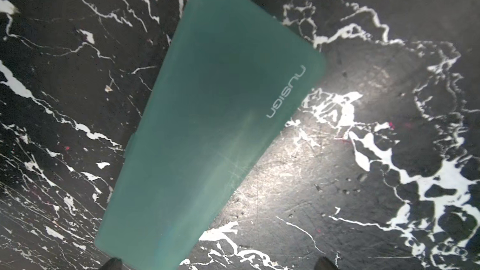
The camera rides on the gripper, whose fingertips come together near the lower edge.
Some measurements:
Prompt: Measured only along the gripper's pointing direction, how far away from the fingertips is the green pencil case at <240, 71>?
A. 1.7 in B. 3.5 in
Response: A.

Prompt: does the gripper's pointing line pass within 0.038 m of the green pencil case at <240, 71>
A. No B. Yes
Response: A.

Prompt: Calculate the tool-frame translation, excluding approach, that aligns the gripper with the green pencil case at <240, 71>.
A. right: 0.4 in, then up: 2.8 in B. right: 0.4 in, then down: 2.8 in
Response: A.

